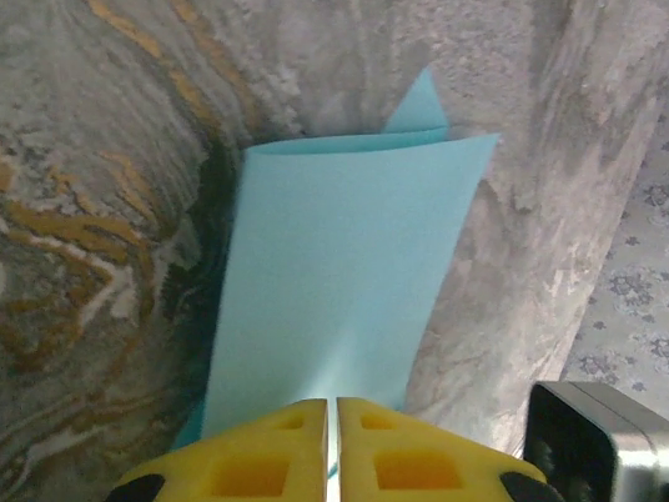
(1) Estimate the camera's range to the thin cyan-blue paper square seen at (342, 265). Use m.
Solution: Roughly 0.09 meters.
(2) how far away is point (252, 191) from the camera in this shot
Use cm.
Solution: The camera is 7 centimeters from point (252, 191).
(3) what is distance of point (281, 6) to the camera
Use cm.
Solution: Roughly 7 centimeters.
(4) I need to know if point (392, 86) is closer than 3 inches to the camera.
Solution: No.
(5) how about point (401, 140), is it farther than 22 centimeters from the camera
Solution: No.
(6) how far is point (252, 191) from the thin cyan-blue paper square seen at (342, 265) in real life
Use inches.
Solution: My estimate is 1 inch.
